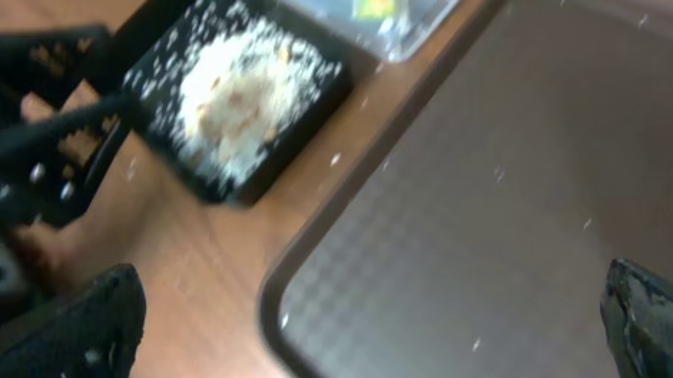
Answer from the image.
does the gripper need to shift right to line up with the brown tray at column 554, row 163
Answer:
Yes
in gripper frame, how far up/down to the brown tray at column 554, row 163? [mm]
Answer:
down: 98
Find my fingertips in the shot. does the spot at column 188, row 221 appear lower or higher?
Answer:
Higher
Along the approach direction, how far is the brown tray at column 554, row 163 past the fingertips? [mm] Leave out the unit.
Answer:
242
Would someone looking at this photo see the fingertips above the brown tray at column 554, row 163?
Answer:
No
